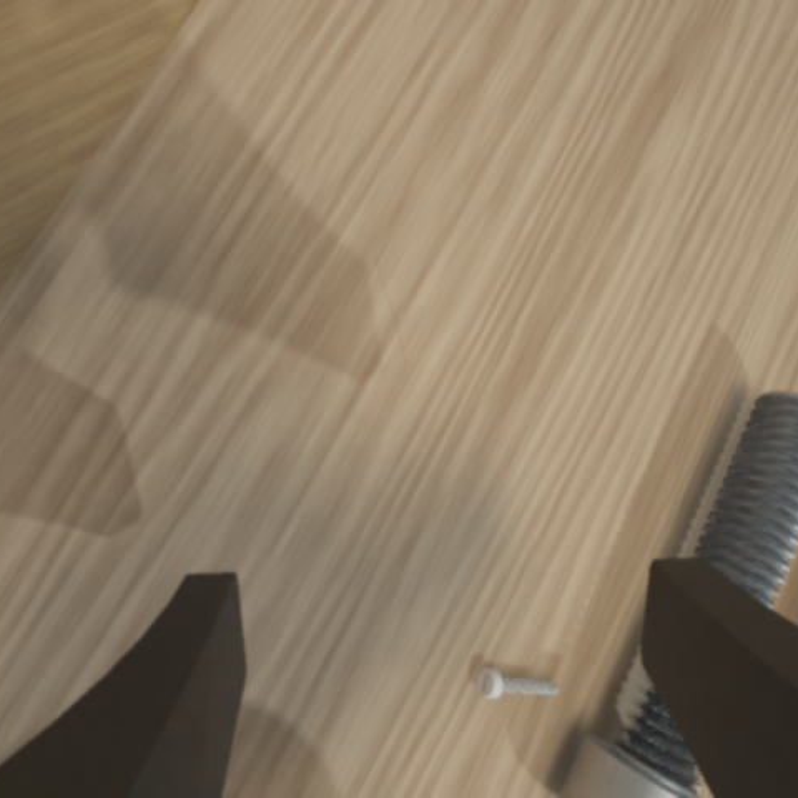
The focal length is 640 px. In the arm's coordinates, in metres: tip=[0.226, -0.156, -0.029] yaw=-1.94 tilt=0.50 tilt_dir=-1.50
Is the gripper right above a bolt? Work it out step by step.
Bolt: at (514, 685)
Spot straight below the gripper: (335, 546)
Error right in the image ~ 0.040 m
Error up in the image ~ -0.036 m
Image right, in the arm's axes = (cos(yaw), sin(yaw)) = (cos(-1.94), sin(-1.94)) = (-0.361, -0.933)
Image up, in the arm's axes = (-sin(yaw), cos(yaw)) = (0.933, -0.361)
Move = error right * image right + error up * image up = 0.040 * (-0.361, -0.933) + (-0.036) * (0.933, -0.361) = (-0.048, -0.024) m
Goal = tip + move = (0.226, -0.156) + (-0.048, -0.024) = (0.178, -0.180) m
Length of the move = sqrt((-0.048)**2 + (-0.024)**2) = 0.054 m
Lined up (within 0.02 m)? 0.054 >= 0.02, so no
